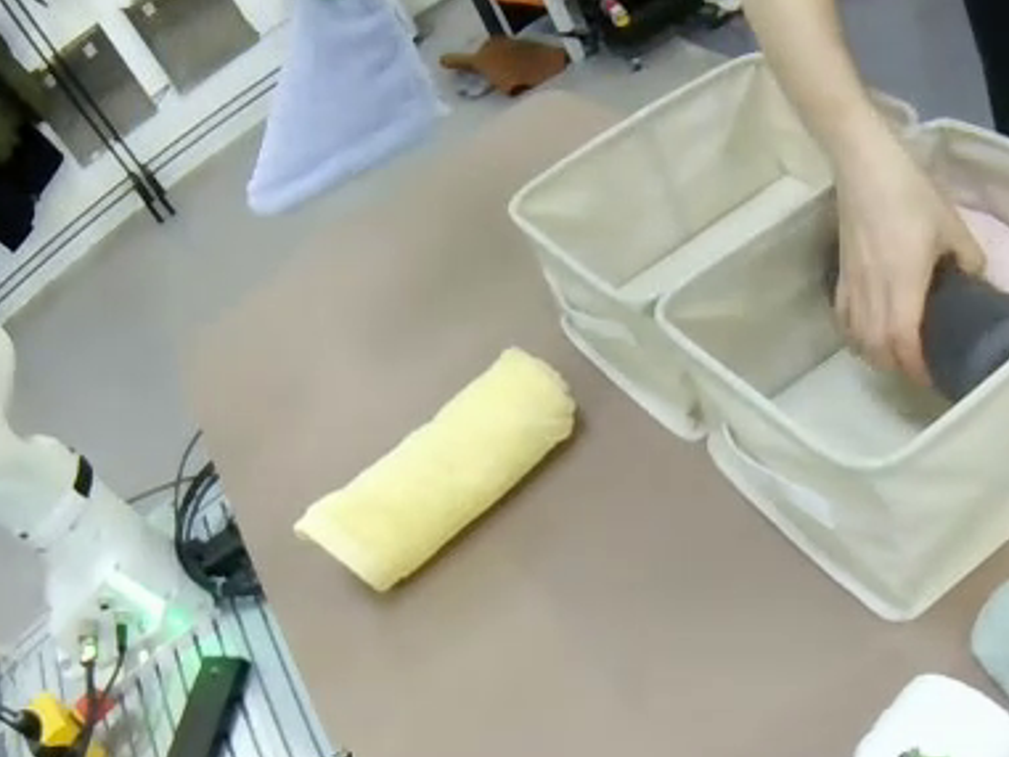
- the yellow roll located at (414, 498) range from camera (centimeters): 70.3
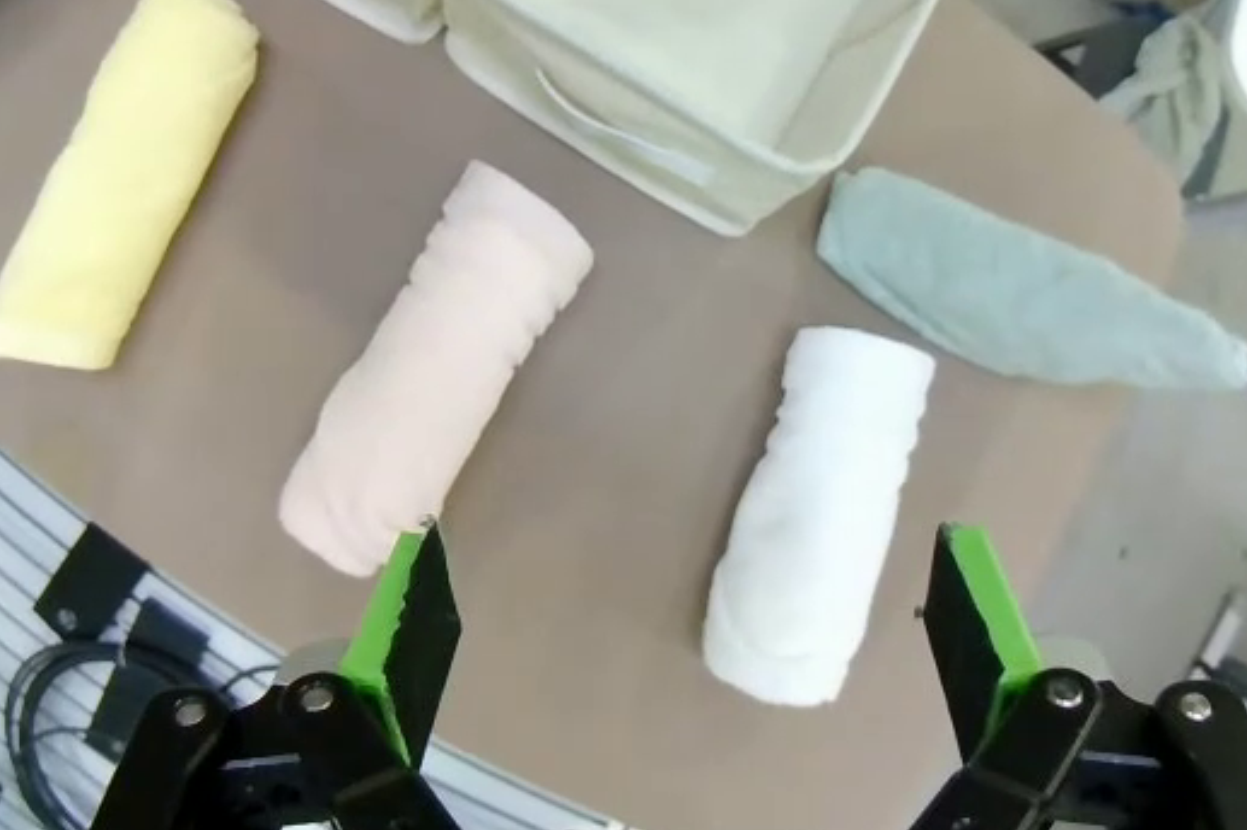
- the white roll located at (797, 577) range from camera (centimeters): 44.9
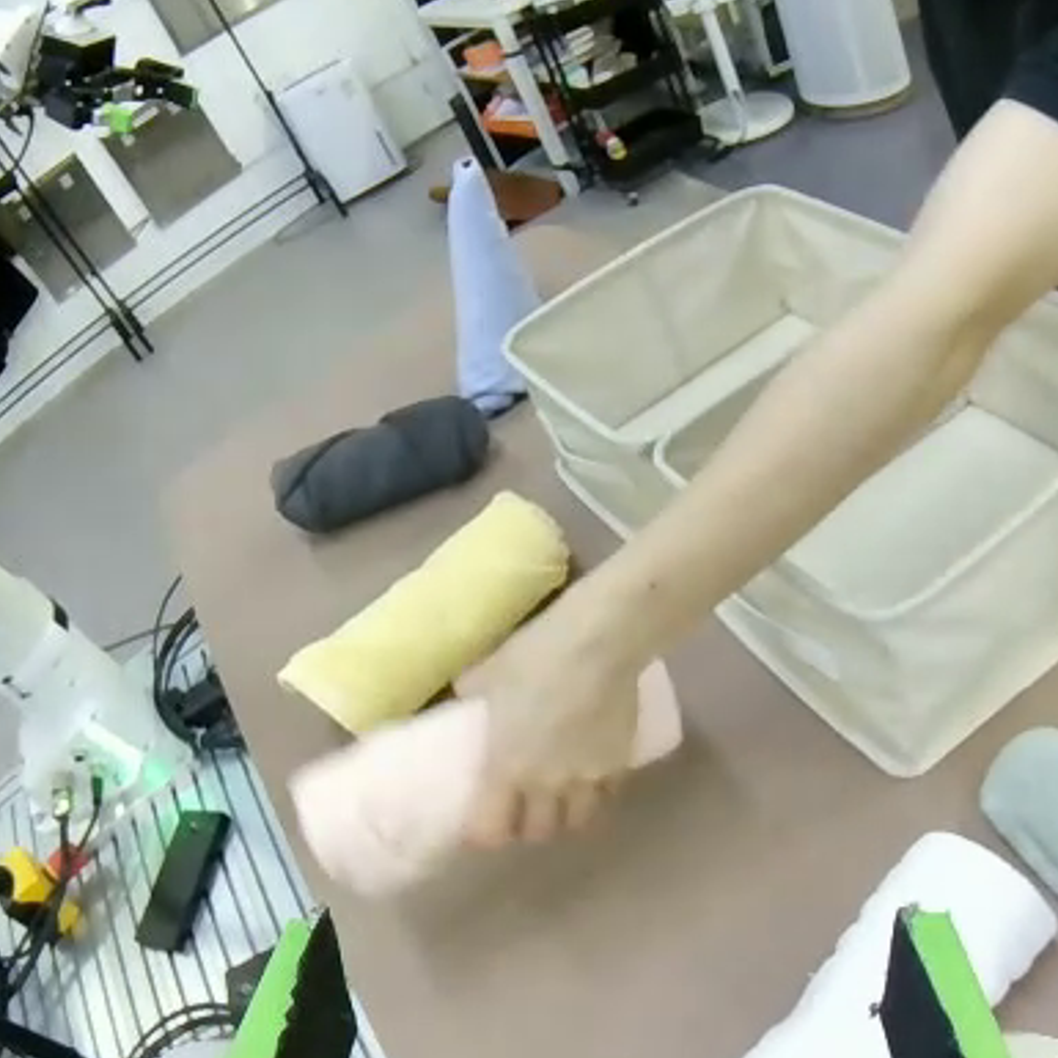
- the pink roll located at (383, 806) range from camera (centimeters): 52.5
